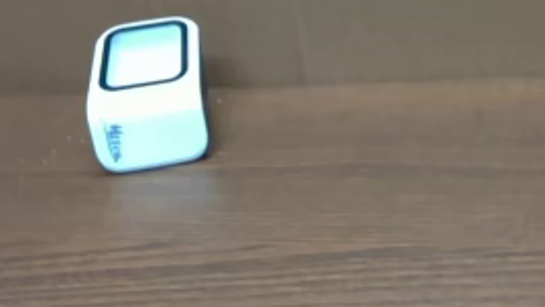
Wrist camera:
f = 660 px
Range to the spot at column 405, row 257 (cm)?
40.1
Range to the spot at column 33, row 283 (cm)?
44.8
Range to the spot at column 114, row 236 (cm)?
47.8
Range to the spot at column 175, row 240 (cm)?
46.0
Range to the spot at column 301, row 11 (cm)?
62.6
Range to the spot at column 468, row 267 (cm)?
38.3
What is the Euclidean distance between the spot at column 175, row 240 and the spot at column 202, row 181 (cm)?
7.3
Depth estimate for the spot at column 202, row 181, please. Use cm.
52.3
